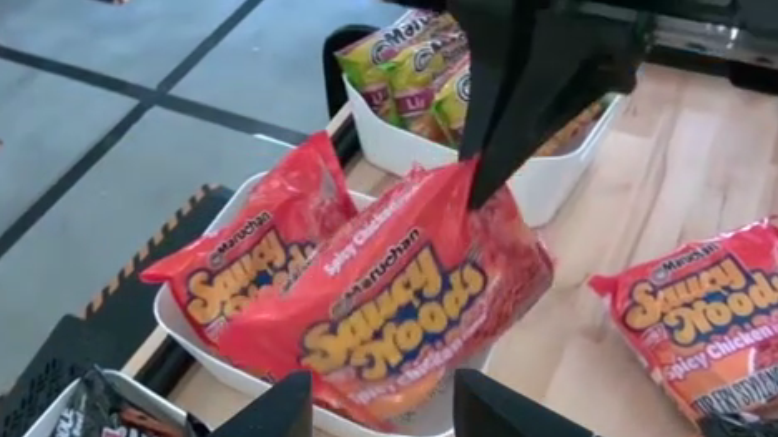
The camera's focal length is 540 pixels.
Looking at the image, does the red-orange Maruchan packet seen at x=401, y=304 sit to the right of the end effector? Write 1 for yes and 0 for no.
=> 1
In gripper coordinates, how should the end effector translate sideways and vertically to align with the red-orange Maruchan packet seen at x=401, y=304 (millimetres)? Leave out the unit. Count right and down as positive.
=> (20, 27)
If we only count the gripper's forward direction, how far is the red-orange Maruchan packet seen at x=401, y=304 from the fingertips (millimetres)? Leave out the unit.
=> 125
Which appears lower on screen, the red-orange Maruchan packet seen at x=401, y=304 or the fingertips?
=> the fingertips
